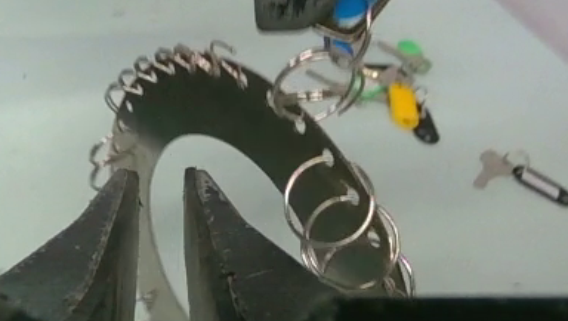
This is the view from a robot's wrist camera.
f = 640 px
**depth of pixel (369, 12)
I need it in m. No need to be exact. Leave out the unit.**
0.15

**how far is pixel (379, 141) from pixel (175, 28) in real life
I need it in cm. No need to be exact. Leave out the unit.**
19

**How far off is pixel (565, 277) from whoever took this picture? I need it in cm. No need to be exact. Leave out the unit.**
48

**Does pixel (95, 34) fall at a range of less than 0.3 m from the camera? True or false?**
False

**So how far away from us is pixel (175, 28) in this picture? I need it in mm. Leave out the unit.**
542

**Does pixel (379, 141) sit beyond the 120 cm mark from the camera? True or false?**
False

